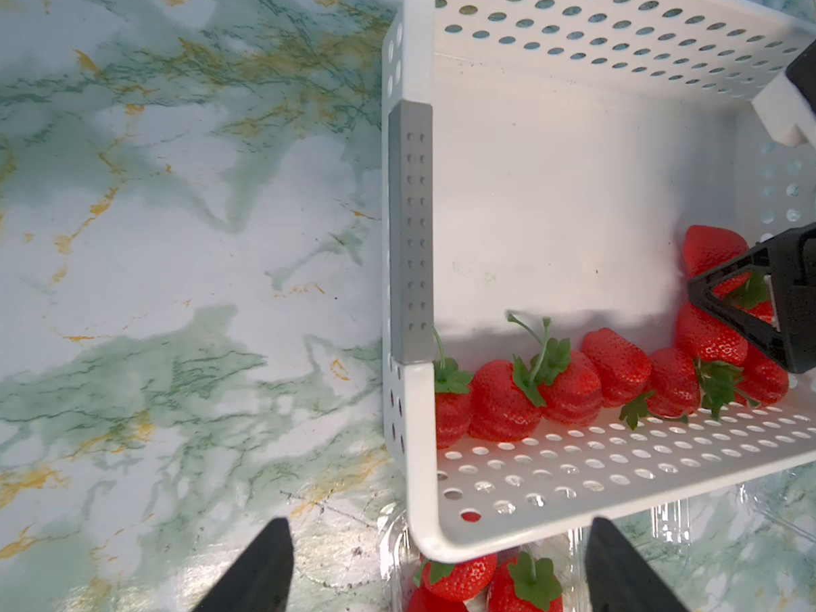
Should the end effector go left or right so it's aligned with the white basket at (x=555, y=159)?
Right.
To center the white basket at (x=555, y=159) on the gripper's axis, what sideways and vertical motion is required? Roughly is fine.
Right by 7 centimetres, then up by 3 centimetres.
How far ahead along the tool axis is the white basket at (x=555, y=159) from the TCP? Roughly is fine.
Roughly 21 centimetres.
